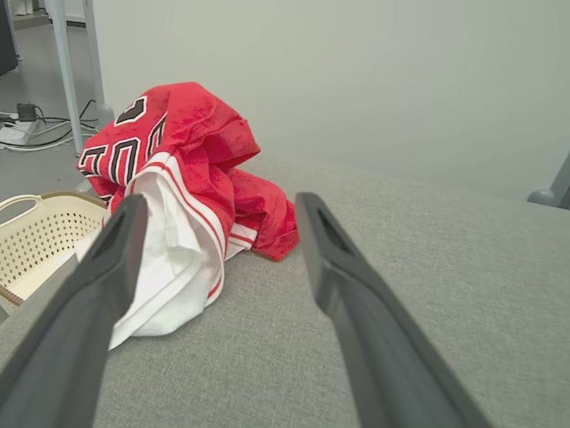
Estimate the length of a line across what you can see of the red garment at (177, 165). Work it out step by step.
Real size ≈ 16.2 cm
Endpoints: (128, 106), (247, 248)
Apparent size = √((247 - 128)² + (248 - 106)²) = 185 px
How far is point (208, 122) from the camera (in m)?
0.263
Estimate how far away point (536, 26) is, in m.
0.567
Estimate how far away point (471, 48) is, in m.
0.615
